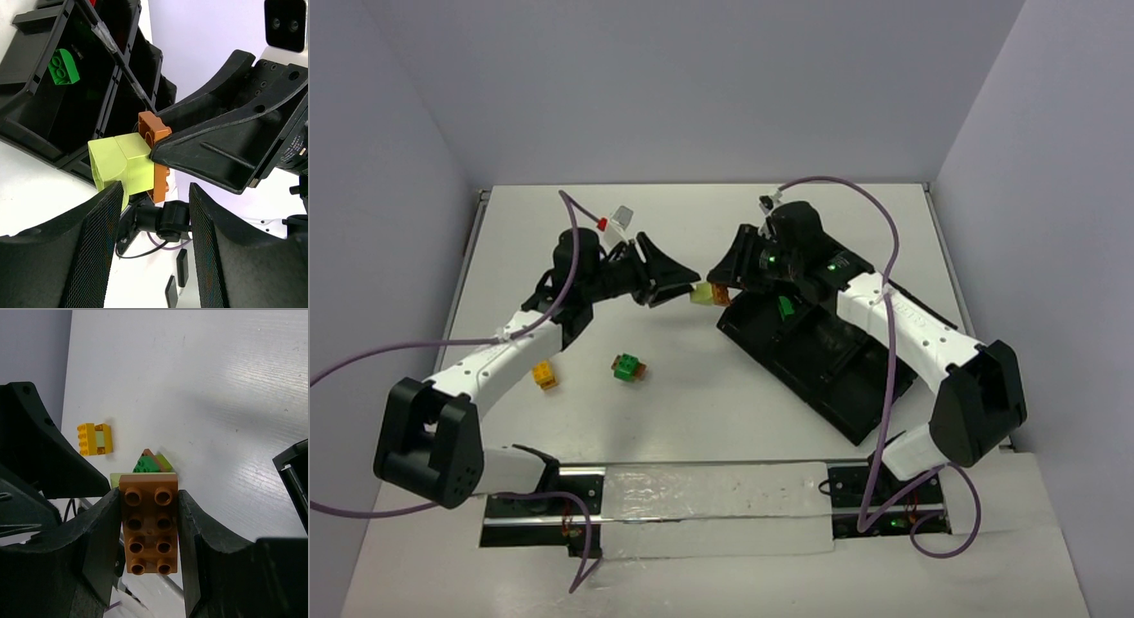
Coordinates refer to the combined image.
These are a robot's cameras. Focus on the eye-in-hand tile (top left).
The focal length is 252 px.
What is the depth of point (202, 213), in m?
0.098
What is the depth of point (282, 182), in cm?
76.4
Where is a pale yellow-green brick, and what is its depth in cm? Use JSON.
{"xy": [117, 165], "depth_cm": 16.0}
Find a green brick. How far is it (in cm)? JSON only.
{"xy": [63, 67], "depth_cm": 34.5}
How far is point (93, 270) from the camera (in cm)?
9.2
